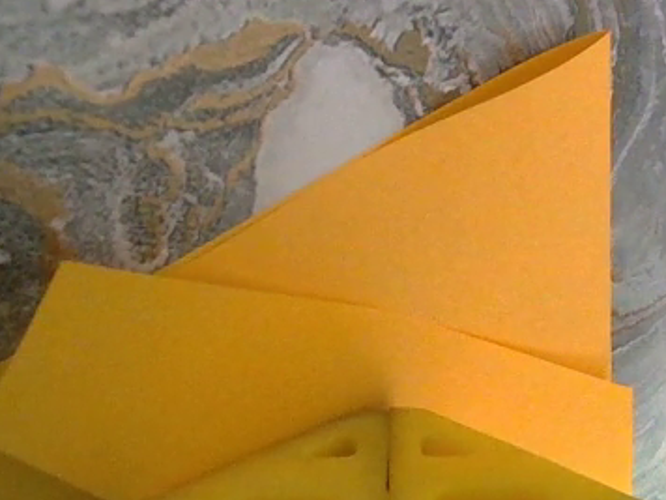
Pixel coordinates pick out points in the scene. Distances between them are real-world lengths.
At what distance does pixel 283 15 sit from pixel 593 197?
5.8 cm

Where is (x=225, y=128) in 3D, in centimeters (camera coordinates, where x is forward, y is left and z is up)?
(6.6, 1.0, 1.1)

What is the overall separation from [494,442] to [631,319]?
0.065 meters

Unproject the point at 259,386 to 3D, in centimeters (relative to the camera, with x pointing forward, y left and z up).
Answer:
(7.7, 0.7, -1.4)

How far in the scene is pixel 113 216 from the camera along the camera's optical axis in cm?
6.2

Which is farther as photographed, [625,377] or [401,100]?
[625,377]

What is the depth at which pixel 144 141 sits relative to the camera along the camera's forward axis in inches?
2.41

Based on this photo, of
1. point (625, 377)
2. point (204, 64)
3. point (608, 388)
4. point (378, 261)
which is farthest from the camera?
point (625, 377)

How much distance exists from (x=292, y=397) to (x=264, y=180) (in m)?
0.024

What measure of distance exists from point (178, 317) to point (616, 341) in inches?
3.61

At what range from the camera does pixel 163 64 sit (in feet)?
0.196

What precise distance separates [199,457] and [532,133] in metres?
0.054

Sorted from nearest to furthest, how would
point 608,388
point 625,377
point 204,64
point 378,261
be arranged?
point 204,64 < point 378,261 < point 608,388 < point 625,377

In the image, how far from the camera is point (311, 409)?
8.2 centimetres

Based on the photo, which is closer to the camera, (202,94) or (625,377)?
(202,94)

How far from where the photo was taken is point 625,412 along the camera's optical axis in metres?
0.121

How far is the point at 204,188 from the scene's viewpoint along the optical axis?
2.62 inches

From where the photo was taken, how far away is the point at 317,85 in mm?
70

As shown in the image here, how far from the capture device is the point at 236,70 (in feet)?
0.210

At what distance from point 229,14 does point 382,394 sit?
1.88 inches

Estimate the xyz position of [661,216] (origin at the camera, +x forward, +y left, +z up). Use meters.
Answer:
(0.127, -0.058, 0.006)

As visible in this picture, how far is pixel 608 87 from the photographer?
0.098 m

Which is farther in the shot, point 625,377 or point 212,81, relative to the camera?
point 625,377
